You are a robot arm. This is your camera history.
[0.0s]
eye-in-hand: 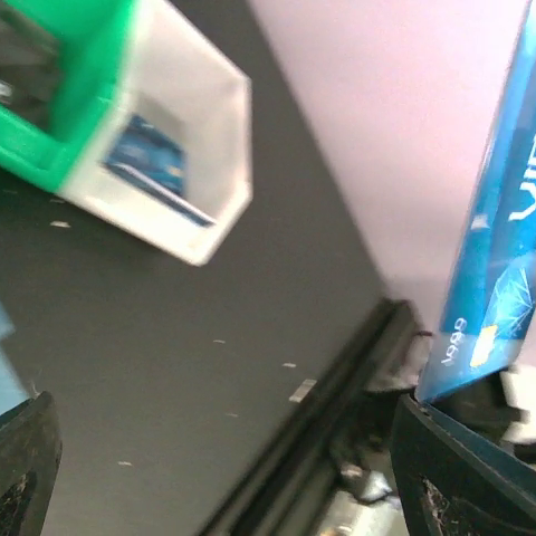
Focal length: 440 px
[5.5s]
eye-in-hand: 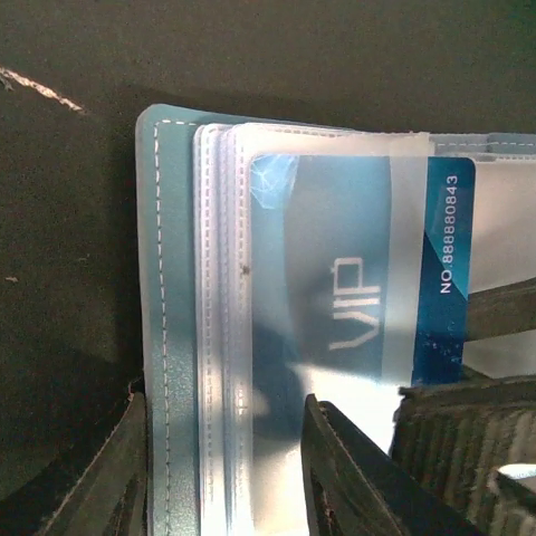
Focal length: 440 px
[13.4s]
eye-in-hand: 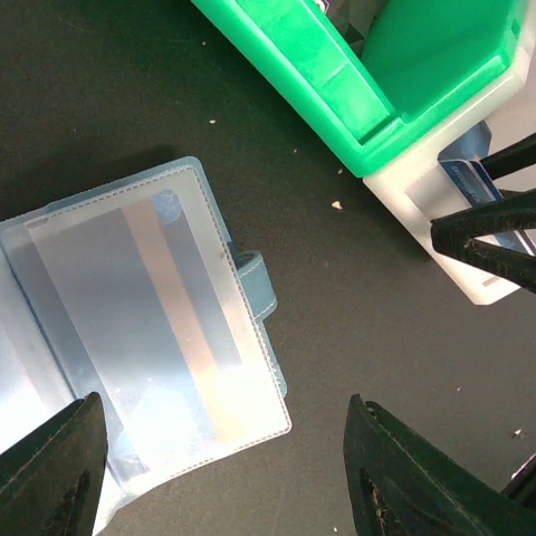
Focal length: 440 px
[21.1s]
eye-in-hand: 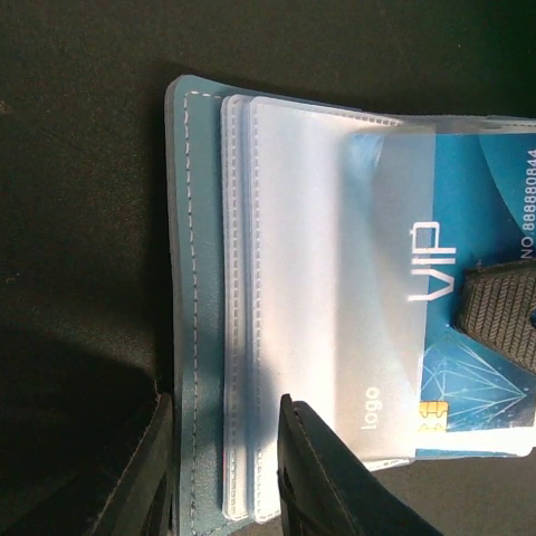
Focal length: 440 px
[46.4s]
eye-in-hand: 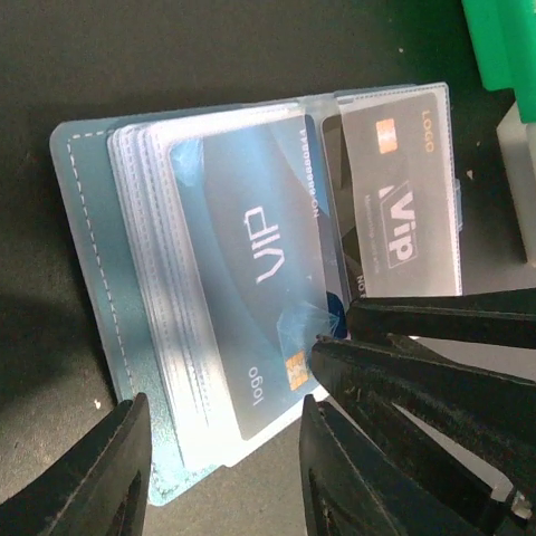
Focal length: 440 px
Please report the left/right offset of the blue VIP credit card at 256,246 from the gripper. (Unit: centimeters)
For the blue VIP credit card at 256,246: 0.8 cm to the right.
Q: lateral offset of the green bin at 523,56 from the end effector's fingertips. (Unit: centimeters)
12.2 cm to the right, roughly.
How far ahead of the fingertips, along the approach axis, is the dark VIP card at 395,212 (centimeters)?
The dark VIP card at 395,212: 8.0 cm.
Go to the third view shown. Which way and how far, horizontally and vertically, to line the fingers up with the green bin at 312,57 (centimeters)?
Needs 3.0 cm to the right and 7.3 cm up to point at the green bin at 312,57.
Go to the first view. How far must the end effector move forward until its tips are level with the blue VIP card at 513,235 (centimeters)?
Something like 2.5 cm.
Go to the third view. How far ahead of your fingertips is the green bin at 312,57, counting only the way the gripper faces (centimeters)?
10.2 cm along the approach axis.
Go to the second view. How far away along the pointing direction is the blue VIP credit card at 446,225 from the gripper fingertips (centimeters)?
Close to 2.2 cm.
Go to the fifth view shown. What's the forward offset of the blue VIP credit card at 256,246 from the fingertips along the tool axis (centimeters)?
Approximately 4.1 cm.
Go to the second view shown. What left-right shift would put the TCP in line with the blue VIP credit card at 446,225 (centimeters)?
About 4.9 cm to the right.
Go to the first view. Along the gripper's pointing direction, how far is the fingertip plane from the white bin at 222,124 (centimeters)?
Roughly 35.1 cm ahead of the tips.
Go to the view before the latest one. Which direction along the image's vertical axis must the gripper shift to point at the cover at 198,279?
Nudge it up.
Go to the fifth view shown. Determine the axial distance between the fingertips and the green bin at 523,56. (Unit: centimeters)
Around 13.0 cm forward.
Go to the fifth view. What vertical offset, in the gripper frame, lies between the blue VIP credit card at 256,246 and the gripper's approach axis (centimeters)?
Should be 2.5 cm up.
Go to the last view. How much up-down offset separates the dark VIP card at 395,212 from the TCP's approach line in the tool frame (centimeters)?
Go 2.2 cm up.
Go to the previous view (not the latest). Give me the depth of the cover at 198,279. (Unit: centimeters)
Roughly 8.9 cm.
